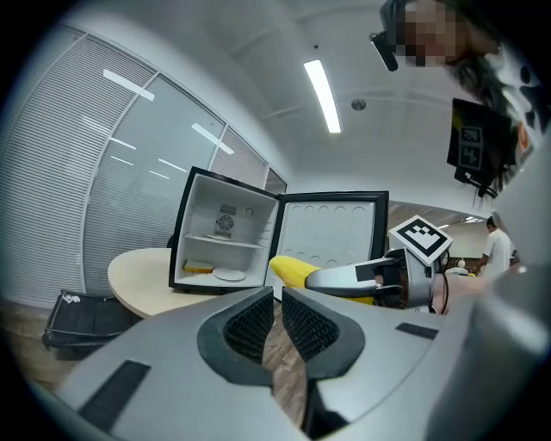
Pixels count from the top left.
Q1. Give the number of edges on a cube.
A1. 12 edges

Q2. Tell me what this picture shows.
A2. A wide-angle view from a gripper shows an open mini fridge on a round table in an office-like room, with another gripper beside it and people on the right.

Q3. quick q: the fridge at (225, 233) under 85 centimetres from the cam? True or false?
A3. True.

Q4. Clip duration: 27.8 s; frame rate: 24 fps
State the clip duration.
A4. 27.8 s

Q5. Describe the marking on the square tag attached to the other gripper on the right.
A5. It has a black-and-white blocky pattern, like a printed fiducial marker.

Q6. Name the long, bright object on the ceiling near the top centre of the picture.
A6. A strip light

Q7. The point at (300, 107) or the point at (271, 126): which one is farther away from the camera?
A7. The point at (271, 126).

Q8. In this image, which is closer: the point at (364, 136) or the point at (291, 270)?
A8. The point at (291, 270).

